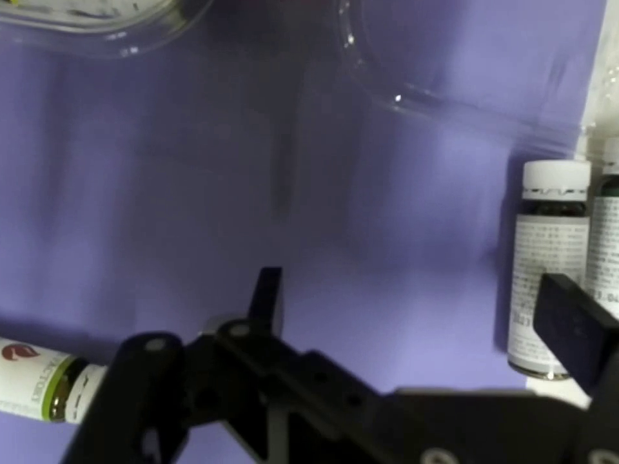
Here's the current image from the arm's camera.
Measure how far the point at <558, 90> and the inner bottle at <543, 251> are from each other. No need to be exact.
6 cm.
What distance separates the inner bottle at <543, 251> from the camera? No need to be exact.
17 cm.
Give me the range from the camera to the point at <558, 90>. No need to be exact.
18 cm.
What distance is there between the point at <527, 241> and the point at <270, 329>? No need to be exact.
10 cm.
